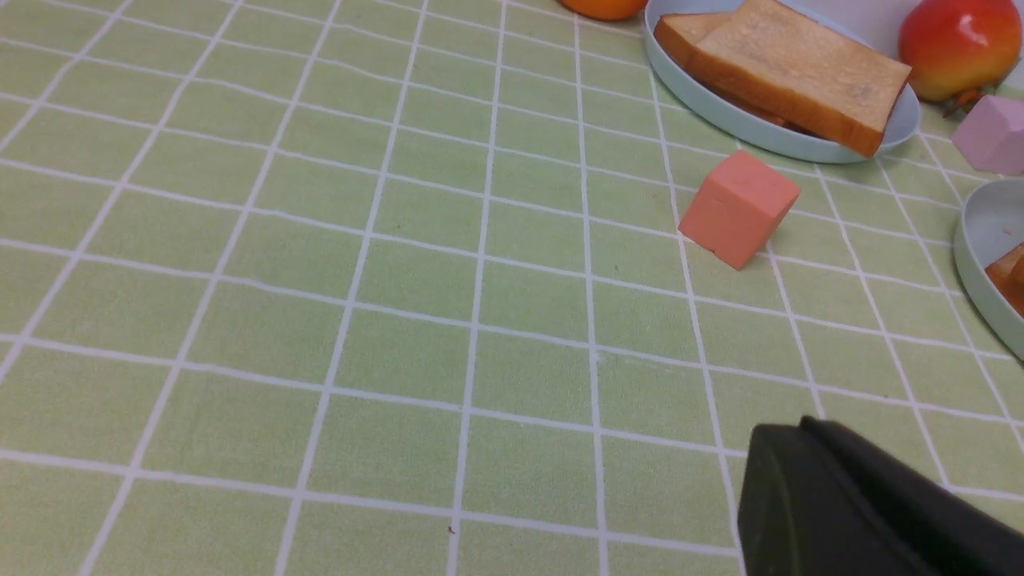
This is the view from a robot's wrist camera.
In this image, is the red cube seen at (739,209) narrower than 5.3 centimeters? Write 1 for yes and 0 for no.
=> 1
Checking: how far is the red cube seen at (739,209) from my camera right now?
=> Roughly 31.5 centimeters.
